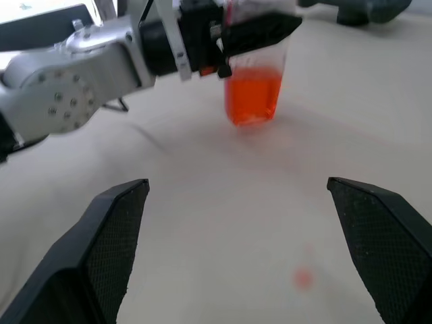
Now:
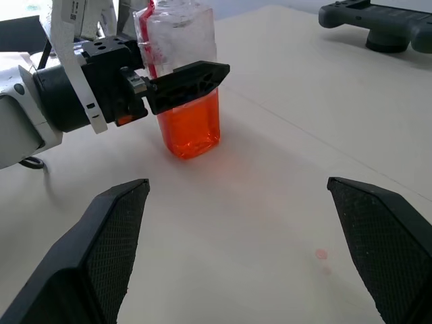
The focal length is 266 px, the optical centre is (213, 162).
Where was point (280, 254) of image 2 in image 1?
[259, 161]
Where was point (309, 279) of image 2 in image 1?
[277, 171]
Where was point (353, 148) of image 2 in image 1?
[315, 97]
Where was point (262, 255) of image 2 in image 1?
[247, 163]
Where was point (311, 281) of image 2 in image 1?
[278, 172]
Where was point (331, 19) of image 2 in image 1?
[306, 0]
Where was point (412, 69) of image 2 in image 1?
[370, 38]
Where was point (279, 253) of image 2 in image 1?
[258, 161]
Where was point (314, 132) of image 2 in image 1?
[287, 88]
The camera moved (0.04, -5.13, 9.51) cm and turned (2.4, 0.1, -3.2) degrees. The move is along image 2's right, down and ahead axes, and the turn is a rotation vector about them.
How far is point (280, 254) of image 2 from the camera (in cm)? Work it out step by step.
Match in image 1: (259, 161)
Lens distortion: small
Without the rotation = (259, 161) rotated by (-2.4, -0.1, 3.2) degrees = (258, 175)
Shift in y = 175 − 254 = -79 px
Pixels from centre = 175 − 162 = 13 px
Depth = (focal length × move down − pixels from centre × move ahead) ÷ shift = (266 × (-5.13) − 13 × 9.51) ÷ (-79) = (-1364.58 − 123.63) ÷ (-79) = -1488.21 ÷ (-79) = 18.8 cm
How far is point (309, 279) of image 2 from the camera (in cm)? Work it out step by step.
Match in image 1: (277, 171)
Lens distortion: small
Without the rotation = (277, 171) rotated by (-2.4, -0.1, 3.2) degrees = (276, 186)
Shift in y = 186 − 279 = -93 px
Pixels from centre = 186 − 162 = 24 px
Depth = (focal length × move down − pixels from centre × move ahead) ÷ shift = (266 × (-5.13) − 24 × 9.51) ÷ (-93) = (-1364.58 − 228.24) ÷ (-93) = -1592.82 ÷ (-93) = 17.1 cm
